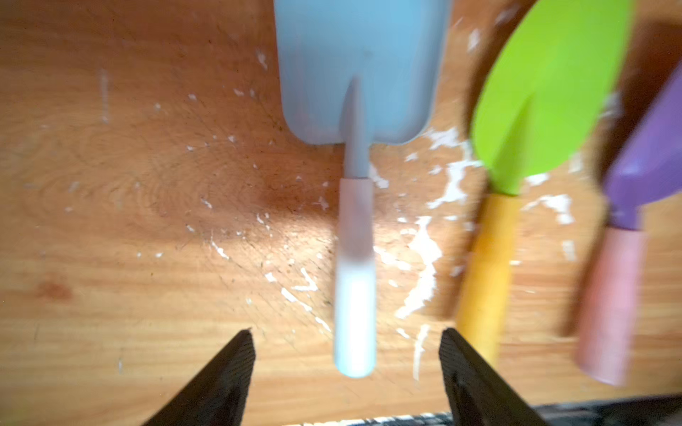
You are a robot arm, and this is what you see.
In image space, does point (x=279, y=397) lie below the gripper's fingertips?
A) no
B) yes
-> B
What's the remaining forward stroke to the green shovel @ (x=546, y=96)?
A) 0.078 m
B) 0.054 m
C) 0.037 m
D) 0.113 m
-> A
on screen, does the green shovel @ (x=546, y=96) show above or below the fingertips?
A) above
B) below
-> A
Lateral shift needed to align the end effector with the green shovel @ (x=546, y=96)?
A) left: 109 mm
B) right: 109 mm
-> B
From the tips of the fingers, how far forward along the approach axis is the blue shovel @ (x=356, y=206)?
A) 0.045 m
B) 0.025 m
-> A
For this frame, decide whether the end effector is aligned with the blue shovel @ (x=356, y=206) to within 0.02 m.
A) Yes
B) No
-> B
